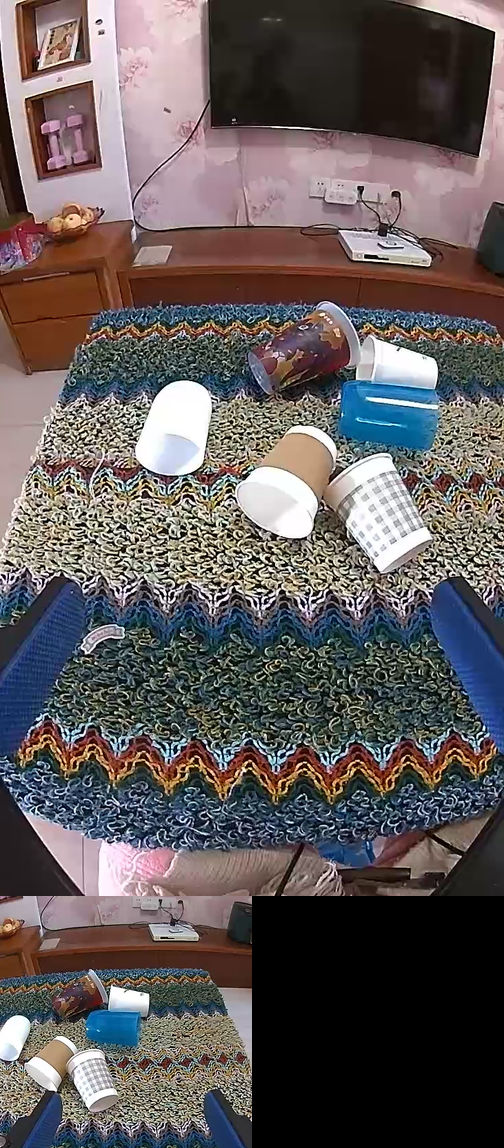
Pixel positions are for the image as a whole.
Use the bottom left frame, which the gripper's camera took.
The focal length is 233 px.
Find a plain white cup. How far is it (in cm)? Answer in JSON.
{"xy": [11, 1037], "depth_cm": 41.2}
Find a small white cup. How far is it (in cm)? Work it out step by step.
Location: (129, 999)
Opposite edges: (109, 997), (149, 1006)
Size in pixels = sqrt((149 - 109)^2 + (1006 - 997)^2) = 41 px
Actual size ≈ 8.4 cm
Distance from the camera = focal length * actual size / size in pixels = 233 * 8.4 / 41 = 47.7 cm
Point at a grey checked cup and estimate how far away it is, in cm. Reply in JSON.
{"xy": [92, 1078], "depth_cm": 34.2}
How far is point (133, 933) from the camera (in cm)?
155.2
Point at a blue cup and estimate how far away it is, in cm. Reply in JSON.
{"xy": [113, 1026], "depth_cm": 43.4}
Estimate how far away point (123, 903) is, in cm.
154.5
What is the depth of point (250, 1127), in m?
0.084
